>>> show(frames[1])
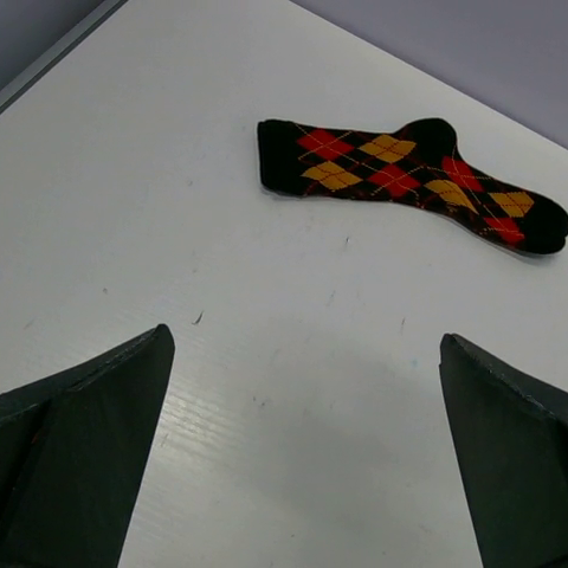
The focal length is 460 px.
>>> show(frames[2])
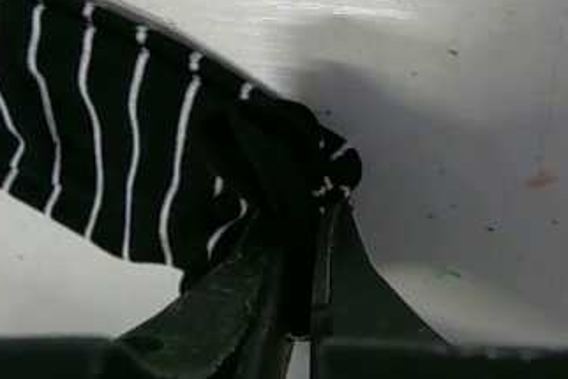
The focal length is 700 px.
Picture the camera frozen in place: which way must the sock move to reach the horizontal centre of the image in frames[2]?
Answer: right
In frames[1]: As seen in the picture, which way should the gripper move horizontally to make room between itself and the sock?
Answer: left
